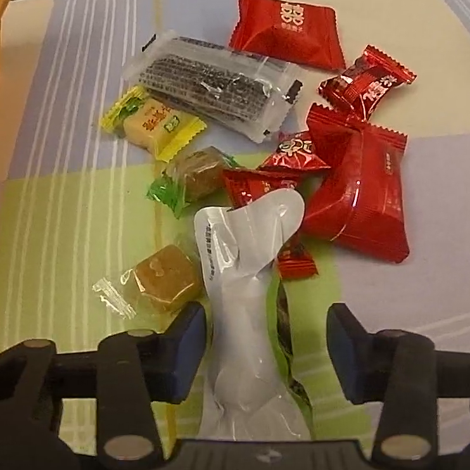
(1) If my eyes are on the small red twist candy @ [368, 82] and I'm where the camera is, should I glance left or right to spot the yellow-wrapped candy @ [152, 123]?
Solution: Left.
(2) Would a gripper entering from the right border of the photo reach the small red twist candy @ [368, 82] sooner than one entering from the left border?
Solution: Yes.
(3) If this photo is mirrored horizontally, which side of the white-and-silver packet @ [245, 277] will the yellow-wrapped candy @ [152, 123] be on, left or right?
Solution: Right.
